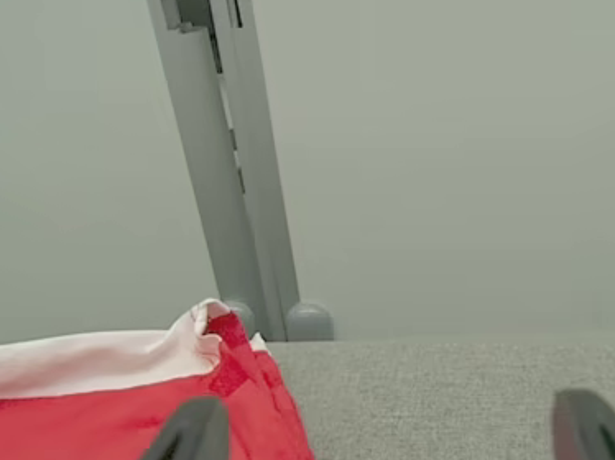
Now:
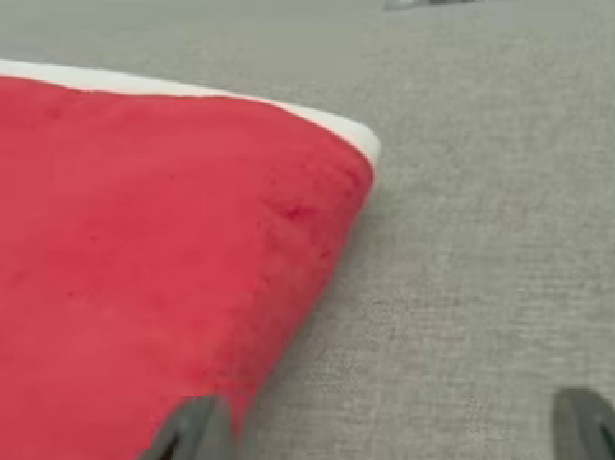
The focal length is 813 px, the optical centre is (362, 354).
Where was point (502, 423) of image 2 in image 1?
out of view
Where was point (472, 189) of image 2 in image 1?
out of view
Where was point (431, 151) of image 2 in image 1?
out of view
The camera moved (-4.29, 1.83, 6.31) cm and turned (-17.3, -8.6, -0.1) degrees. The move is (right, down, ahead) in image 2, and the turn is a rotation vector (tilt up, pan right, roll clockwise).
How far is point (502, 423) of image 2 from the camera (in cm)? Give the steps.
Same point in image 1: out of view, so can't triangulate
Depth ≈ 16.1 cm
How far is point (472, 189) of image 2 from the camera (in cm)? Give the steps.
Same point in image 1: out of view, so can't triangulate
Depth ≈ 21.4 cm
